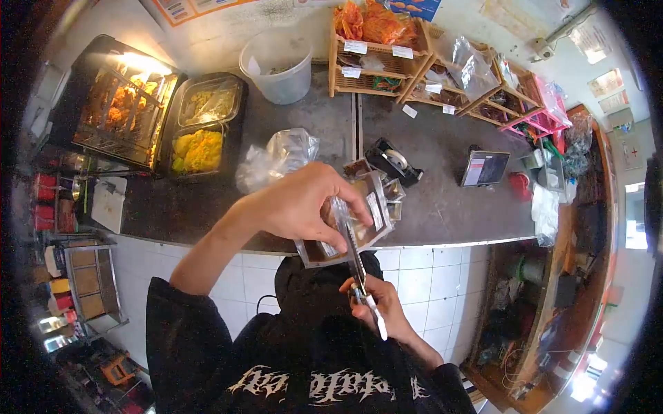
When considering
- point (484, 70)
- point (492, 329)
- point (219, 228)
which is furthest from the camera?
point (492, 329)

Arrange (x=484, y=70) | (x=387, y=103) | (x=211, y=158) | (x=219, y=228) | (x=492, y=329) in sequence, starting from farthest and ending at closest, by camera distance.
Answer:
(x=492, y=329), (x=387, y=103), (x=211, y=158), (x=484, y=70), (x=219, y=228)

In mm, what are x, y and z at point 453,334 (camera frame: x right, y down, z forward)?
(1110, 1235, 1533)

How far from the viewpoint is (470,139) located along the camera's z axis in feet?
2.529

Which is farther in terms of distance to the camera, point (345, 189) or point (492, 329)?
point (492, 329)

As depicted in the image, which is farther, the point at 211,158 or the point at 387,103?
the point at 387,103

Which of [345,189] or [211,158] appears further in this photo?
[211,158]

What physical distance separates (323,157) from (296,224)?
21.62 inches

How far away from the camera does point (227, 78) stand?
0.679 metres

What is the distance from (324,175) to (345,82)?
2.331 ft

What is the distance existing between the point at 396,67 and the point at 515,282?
1.951 metres

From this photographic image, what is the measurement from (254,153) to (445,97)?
0.789m

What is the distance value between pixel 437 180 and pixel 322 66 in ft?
2.136

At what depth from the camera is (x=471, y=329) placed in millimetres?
1488

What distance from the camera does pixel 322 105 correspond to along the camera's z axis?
748 mm

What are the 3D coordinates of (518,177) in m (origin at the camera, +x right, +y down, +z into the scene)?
(0.881, -0.137, 0.749)

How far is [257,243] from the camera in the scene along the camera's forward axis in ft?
0.870

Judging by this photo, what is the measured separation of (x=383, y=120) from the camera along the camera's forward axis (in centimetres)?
78.2

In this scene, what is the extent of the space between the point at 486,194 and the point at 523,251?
3.929 ft

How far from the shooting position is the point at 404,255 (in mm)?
1553

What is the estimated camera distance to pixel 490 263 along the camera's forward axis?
144.8cm

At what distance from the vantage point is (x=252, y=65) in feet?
1.989

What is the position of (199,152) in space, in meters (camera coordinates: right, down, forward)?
(-0.528, -0.204, 0.676)
